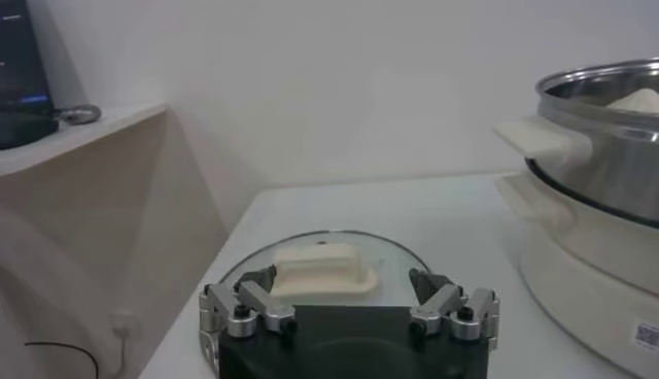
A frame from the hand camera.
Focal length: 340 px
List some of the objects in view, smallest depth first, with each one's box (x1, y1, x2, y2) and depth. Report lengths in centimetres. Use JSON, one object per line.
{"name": "white electric steamer pot", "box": [496, 59, 659, 378], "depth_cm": 25.4}
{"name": "glass pot lid", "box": [220, 231, 430, 307], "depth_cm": 38.5}
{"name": "computer mouse", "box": [57, 104, 102, 126], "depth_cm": 54.7}
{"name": "black monitor", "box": [0, 0, 57, 148], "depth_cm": 66.2}
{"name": "white power plug", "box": [110, 309, 141, 339], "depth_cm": 98.6}

